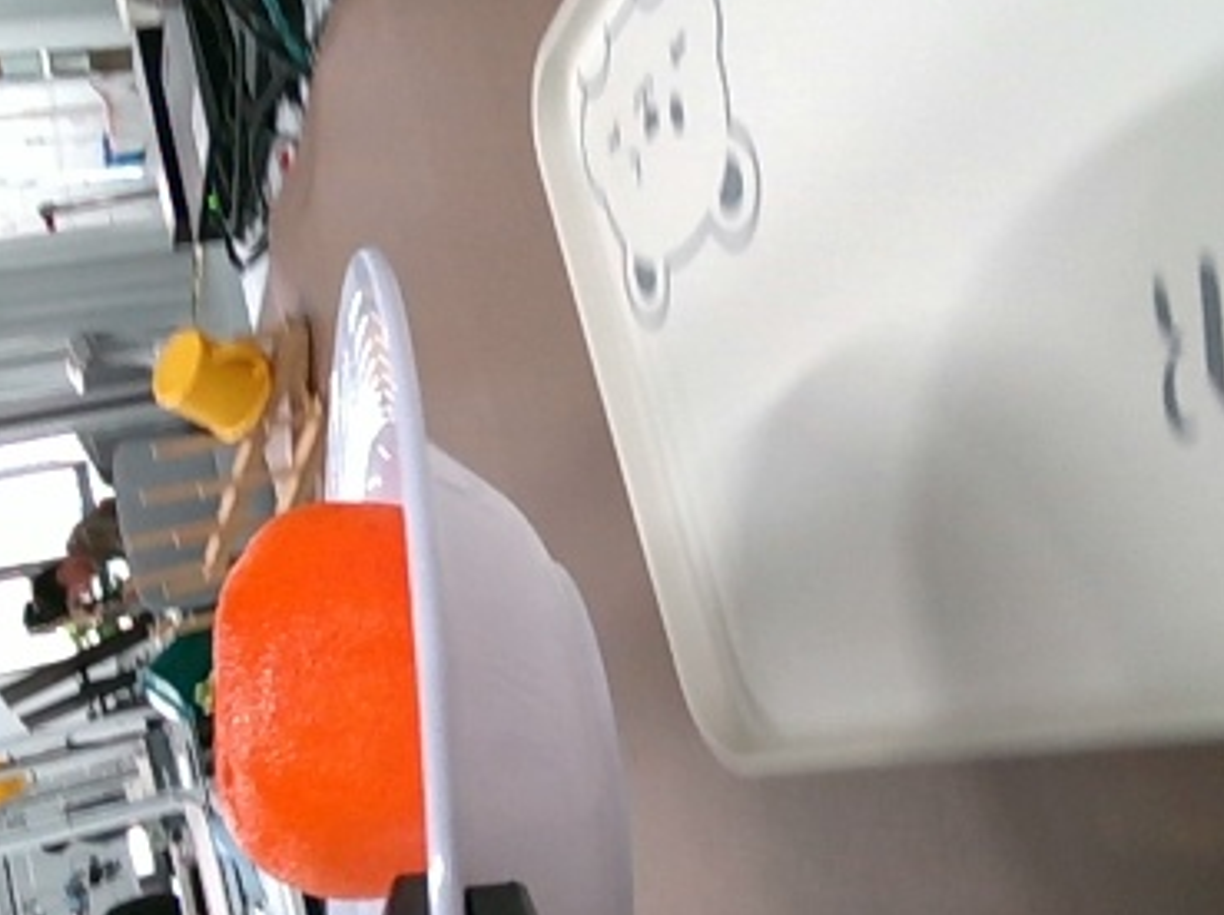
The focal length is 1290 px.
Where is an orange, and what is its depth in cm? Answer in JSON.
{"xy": [313, 628], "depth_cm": 20.6}
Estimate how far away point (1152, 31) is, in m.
0.236
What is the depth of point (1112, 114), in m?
0.248
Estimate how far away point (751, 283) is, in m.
0.384
